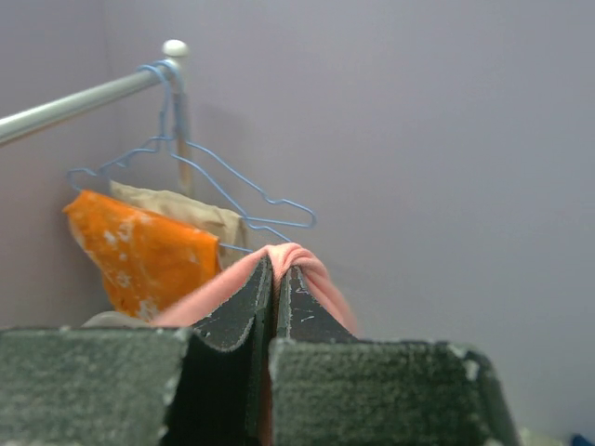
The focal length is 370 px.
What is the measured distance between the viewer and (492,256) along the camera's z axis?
0.573m

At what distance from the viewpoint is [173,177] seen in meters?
0.684

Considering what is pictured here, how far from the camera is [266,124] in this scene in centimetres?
57.9

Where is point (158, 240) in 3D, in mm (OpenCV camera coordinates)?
(-207, 22, 546)

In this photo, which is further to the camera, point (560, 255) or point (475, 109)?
point (560, 255)

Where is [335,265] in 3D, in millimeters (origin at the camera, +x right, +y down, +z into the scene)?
(73, 75, 683)

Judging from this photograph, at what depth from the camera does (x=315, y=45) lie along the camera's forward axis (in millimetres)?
496

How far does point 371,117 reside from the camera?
1.714 feet

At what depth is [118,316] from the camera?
2.238 feet

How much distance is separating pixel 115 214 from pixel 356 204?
15.06 inches

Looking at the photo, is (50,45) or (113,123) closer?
(50,45)

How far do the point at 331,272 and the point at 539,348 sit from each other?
388 millimetres

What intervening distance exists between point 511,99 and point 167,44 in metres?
0.442

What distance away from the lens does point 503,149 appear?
489mm

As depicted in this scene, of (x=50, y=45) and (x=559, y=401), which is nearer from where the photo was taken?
(x=50, y=45)

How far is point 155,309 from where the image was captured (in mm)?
640

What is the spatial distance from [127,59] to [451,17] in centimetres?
49.1

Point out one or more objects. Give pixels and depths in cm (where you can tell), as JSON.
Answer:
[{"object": "beige cloth", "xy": [191, 212], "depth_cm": 57.3}, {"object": "blue wire hanger", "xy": [232, 190]}, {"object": "salmon-pink t-shirt", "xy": [311, 269]}]
